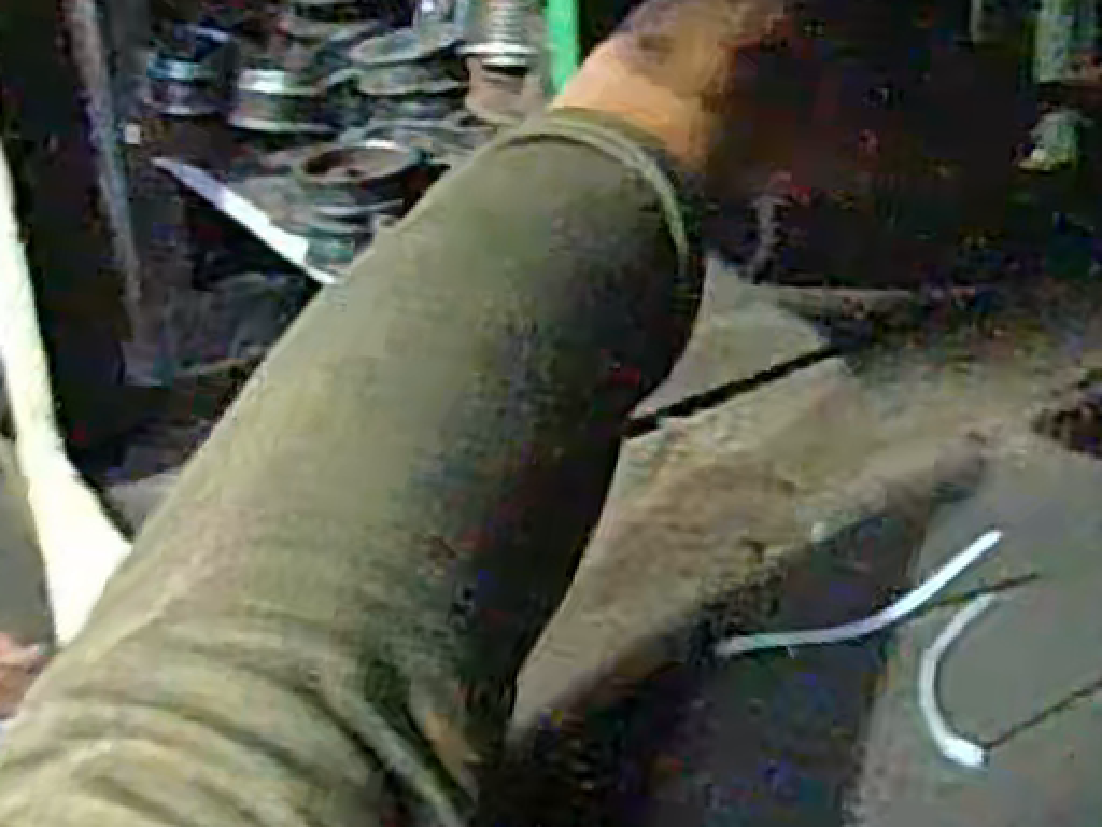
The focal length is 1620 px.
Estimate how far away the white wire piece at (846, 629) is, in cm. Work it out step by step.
Edge pixels: (717, 656), (1000, 541)
Real size ≈ 7.3 cm
Size in the image = sqrt((1000 - 717)^2 + (656 - 541)^2) = 305 px
Distance = focal length * real size / size in the image = 1620 * 7.3 / 305 = 38.8 cm
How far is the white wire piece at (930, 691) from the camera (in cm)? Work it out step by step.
Edge pixels: (978, 595), (970, 770)
Real size ≈ 4.0 cm
Size in the image = sqrt((978 - 970)^2 + (770 - 595)^2) = 175 px
Distance = focal length * real size / size in the image = 1620 * 4.0 / 175 = 37.0 cm
